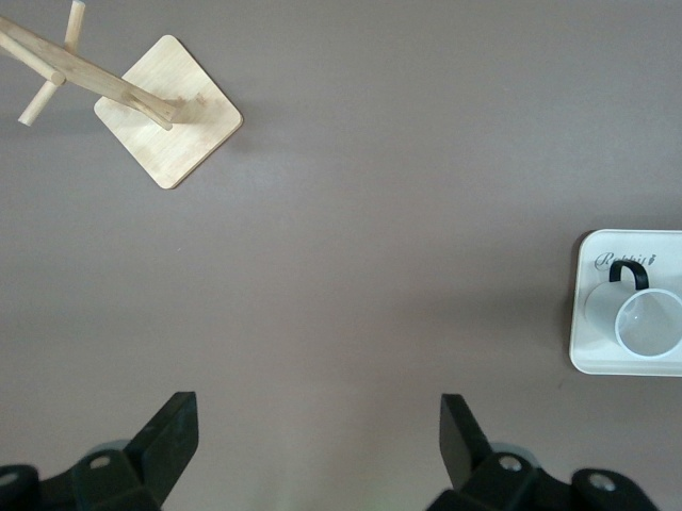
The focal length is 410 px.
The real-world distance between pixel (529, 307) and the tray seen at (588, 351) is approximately 113 mm.
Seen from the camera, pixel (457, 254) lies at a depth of 618 mm.
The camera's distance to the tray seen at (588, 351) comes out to 622 mm.
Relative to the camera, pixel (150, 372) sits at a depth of 661 mm.
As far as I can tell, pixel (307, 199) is 615 mm from the camera.
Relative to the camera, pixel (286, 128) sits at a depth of 602 mm.
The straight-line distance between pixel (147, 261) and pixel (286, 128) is 296 mm.
